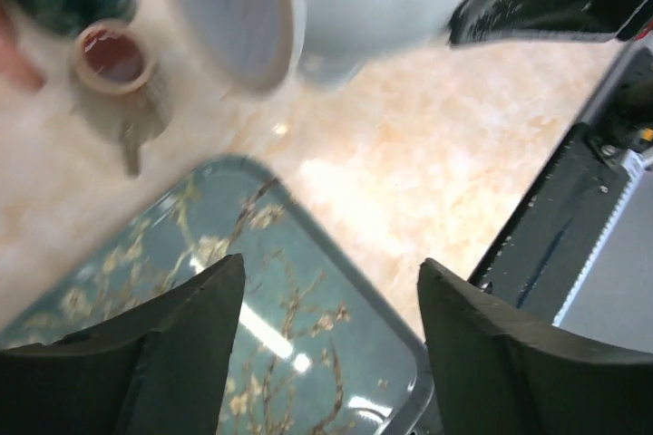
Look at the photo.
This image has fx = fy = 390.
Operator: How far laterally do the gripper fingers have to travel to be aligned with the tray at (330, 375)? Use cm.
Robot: right: 0.3cm
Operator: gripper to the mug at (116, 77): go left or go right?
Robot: left
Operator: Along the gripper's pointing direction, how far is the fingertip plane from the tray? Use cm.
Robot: 3.7cm
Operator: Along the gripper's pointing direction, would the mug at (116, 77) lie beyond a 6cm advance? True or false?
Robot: true
